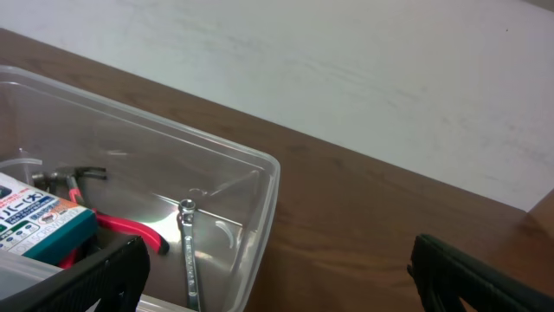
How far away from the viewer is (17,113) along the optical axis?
305mm

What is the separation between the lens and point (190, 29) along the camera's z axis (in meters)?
0.55

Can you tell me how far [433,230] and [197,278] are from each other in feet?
1.24

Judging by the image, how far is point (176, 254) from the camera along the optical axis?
27.8 centimetres

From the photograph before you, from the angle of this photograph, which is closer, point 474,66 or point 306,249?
point 306,249

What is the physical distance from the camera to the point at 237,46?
0.55m

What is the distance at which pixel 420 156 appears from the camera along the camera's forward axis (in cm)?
60.2

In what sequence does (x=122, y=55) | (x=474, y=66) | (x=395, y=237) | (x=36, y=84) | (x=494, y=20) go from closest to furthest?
(x=36, y=84)
(x=395, y=237)
(x=494, y=20)
(x=474, y=66)
(x=122, y=55)

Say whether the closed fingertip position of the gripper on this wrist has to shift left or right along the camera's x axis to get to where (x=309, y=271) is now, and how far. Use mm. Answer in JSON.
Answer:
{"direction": "right", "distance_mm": 39}

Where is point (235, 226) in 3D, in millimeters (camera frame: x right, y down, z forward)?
(-46, 85, 333)

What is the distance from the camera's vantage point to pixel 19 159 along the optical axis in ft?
1.05

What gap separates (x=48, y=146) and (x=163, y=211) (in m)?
0.16

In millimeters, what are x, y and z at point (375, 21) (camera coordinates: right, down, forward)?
(179, -237, 495)

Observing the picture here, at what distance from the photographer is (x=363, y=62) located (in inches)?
20.90

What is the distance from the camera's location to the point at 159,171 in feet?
1.06

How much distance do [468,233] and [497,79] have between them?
0.937ft

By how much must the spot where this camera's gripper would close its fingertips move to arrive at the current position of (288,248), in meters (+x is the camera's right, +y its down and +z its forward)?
(0.017, 0.075, 0.235)

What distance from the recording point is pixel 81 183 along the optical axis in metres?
0.32

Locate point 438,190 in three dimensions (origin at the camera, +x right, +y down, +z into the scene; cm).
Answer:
(34.3, 7.4, 58.4)

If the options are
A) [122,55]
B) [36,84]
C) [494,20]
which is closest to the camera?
[36,84]

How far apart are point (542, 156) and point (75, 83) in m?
0.91

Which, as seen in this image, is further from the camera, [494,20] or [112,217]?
[494,20]

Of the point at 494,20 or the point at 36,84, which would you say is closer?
the point at 36,84

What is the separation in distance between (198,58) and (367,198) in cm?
42.8

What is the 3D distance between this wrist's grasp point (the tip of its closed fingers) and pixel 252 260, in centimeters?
10.7

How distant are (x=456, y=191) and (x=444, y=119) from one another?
0.545ft

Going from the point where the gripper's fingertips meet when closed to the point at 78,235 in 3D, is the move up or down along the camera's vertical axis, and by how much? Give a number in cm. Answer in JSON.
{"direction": "down", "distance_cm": 3.1}
